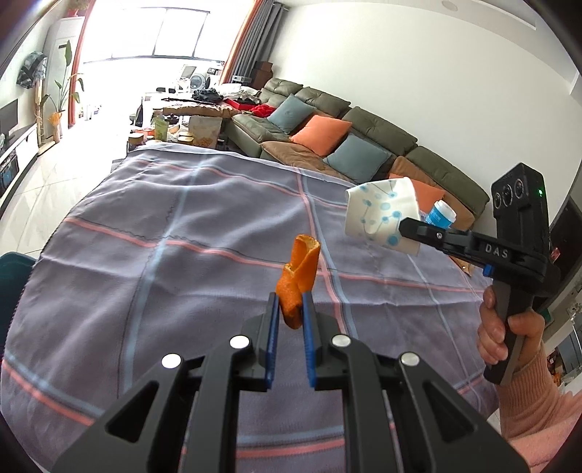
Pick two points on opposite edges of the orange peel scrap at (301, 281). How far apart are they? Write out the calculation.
Physical size ≈ 2.0 cm
Endpoints: (281, 276), (312, 285)
Size in pixels = sqrt((312 - 281)^2 + (285 - 276)^2) = 32 px
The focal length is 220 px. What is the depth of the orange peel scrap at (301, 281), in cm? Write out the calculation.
Depth = focal length * physical size / size in pixels = 220 * 2.0 / 32 = 13.8 cm
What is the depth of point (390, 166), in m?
1.41
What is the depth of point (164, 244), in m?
0.16
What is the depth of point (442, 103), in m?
1.17
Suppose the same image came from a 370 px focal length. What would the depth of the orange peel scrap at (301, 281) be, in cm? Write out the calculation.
Depth = focal length * physical size / size in pixels = 370 * 2.0 / 32 = 23.1 cm
